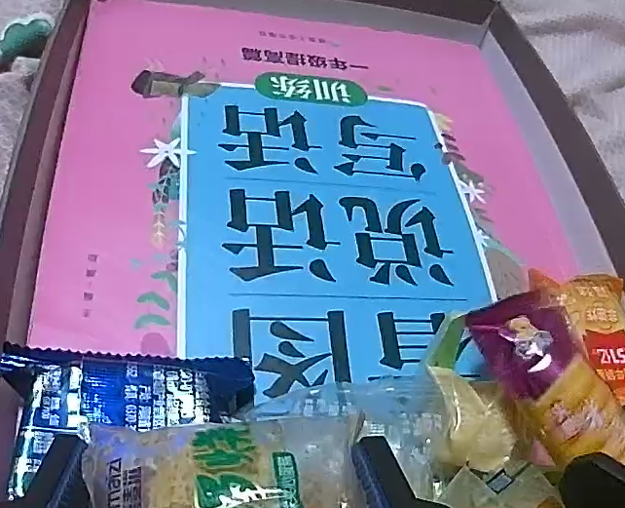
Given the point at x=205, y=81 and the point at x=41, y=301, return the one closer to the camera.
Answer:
the point at x=41, y=301
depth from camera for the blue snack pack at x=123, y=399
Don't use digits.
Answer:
one hundred thirty-nine millimetres
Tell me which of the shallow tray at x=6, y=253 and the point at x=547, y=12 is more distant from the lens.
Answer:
the point at x=547, y=12
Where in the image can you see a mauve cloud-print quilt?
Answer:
mauve cloud-print quilt not visible
